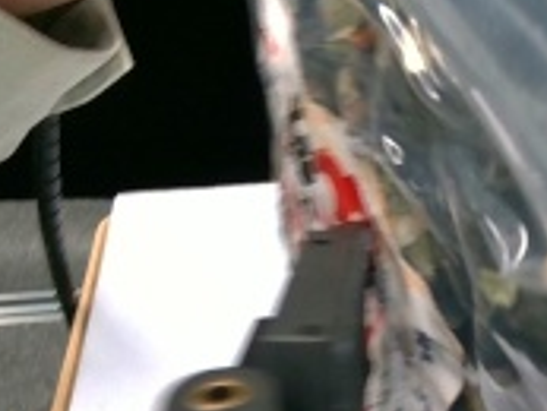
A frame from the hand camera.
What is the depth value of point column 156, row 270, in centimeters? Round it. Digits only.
44
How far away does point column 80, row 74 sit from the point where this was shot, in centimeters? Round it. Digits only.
28
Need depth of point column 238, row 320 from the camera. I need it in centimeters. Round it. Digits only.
40
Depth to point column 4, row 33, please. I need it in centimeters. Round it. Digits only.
25
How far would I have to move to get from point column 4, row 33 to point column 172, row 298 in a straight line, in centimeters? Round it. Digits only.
20
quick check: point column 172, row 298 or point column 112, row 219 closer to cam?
point column 172, row 298
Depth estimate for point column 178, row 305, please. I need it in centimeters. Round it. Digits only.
41
